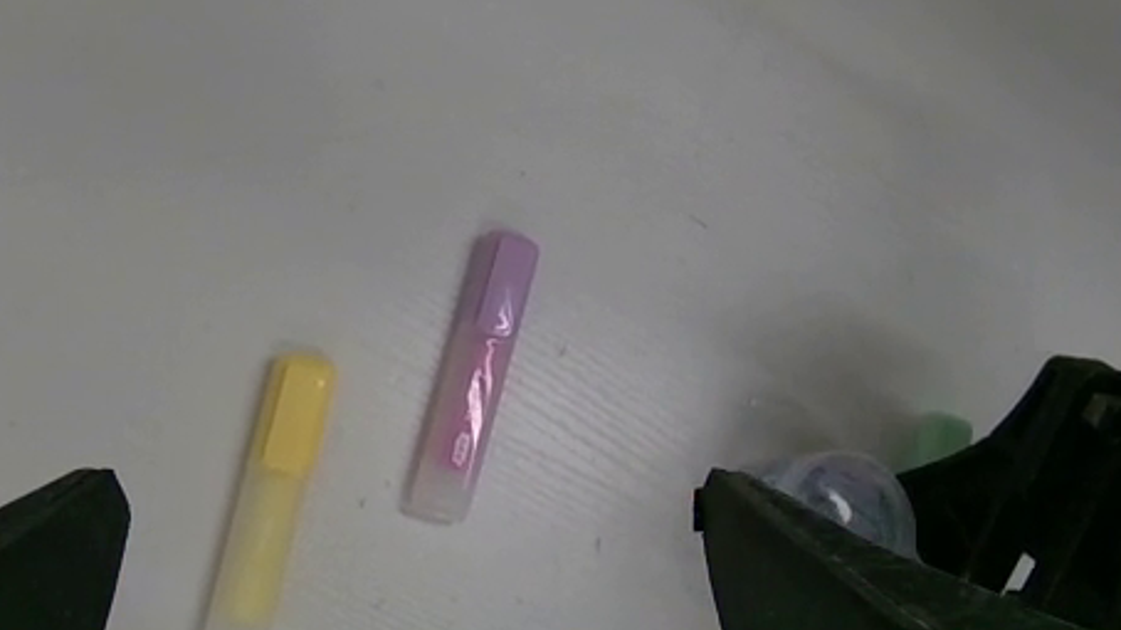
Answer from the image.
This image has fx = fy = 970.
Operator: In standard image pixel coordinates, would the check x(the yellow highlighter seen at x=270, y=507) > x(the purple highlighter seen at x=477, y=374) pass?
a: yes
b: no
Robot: b
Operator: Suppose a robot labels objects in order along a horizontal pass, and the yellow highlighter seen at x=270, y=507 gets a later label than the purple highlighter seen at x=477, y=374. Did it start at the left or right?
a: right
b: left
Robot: a
